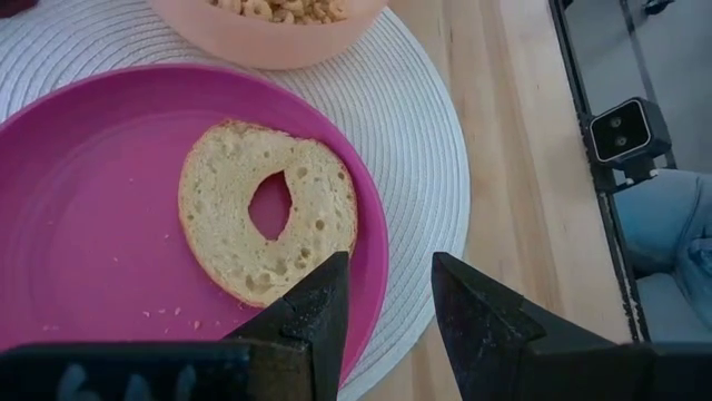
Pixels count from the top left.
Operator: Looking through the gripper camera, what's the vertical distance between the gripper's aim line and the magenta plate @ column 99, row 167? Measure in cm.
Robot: up 1.0 centimetres
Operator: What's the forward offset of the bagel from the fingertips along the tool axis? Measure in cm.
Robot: around 8.8 centimetres
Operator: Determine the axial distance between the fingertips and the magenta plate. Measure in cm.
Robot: around 8.2 centimetres
